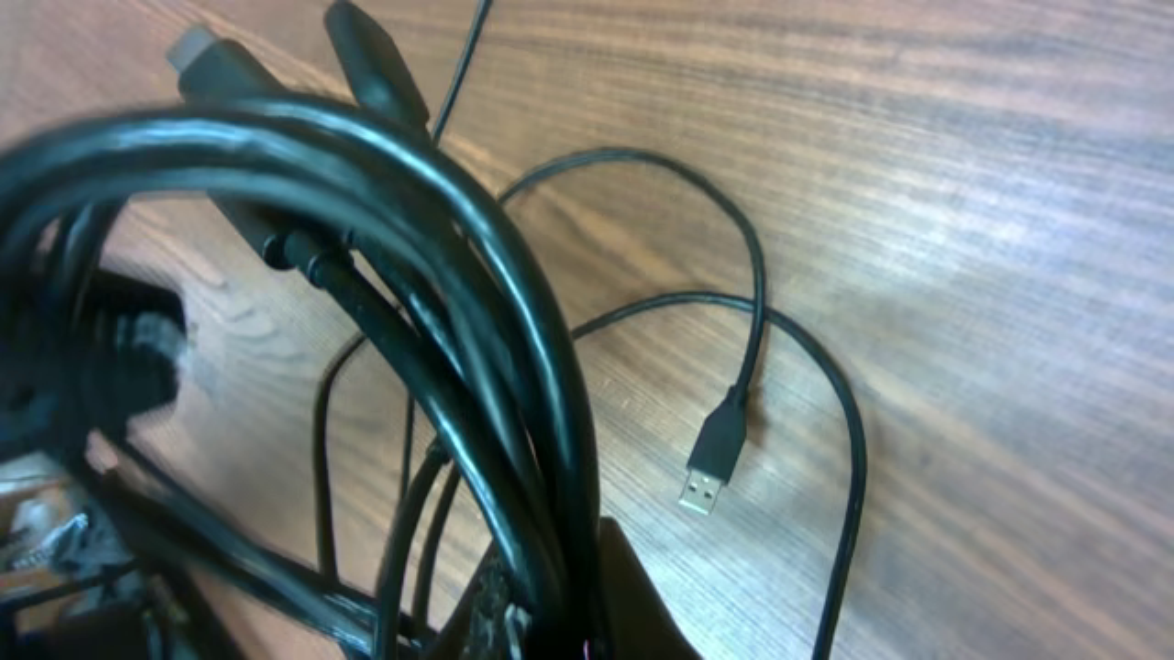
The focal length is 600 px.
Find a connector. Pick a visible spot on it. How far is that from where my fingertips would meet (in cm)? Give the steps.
Where the fingertips would meet: pixel (580, 545), depth ≈ 9.5 cm
Connector: pixel (723, 429), depth ≈ 24.1 cm
Ahead = object depth - fingertip depth = 24.1 - 9.5 = 14.6 cm
Right of the fingertips ≈ 5.8 cm
Down from the fingertips ≈ 0.7 cm
Distance = √(ahead² + right² + down²) = √(14.6² + 5.8² + 0.7²) = 15.7 cm
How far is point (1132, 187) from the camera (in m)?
0.183
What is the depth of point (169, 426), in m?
0.456
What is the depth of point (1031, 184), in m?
0.196
